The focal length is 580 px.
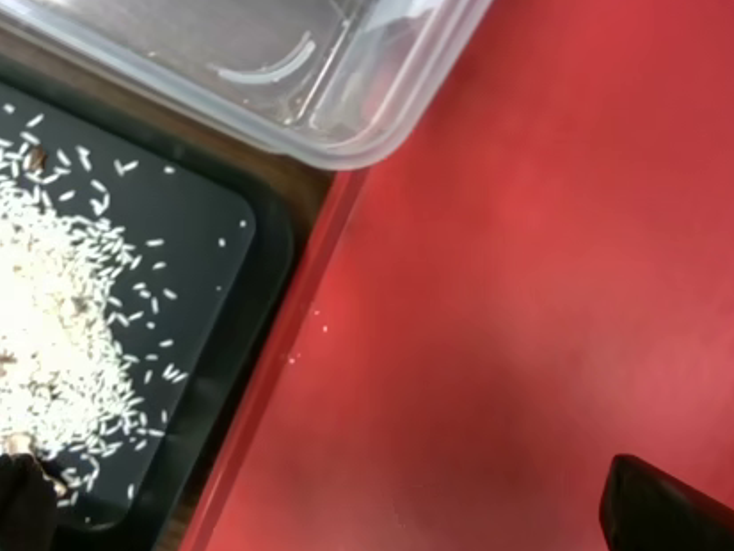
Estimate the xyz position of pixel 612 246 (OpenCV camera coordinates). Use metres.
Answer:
(0.116, -0.014, 0.282)

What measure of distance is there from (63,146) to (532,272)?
208 millimetres

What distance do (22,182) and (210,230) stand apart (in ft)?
0.238

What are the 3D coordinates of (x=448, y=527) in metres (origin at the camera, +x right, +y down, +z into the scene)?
(0.041, 0.129, 0.296)

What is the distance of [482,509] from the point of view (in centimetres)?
29.9

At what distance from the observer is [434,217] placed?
0.256 metres

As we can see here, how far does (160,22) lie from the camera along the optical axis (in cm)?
21.1

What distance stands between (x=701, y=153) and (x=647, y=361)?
4.13 inches

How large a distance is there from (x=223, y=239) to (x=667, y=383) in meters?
0.239

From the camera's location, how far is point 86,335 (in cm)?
22.7

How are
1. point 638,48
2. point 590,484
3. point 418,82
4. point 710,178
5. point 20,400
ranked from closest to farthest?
point 418,82
point 20,400
point 638,48
point 710,178
point 590,484

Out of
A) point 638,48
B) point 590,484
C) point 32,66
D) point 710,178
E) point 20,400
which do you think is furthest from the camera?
point 590,484

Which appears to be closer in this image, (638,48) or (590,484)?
(638,48)

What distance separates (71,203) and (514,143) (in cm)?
18.6

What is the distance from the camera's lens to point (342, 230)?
0.809ft

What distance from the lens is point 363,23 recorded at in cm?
22.5

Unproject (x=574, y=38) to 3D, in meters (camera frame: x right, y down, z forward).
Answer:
(0.088, -0.102, 0.253)

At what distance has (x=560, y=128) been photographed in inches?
10.29

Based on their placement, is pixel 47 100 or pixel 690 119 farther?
pixel 690 119

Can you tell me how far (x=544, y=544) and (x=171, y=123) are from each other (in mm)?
283

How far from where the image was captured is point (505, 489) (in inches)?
11.81

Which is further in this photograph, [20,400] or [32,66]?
[20,400]

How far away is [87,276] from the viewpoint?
221 millimetres
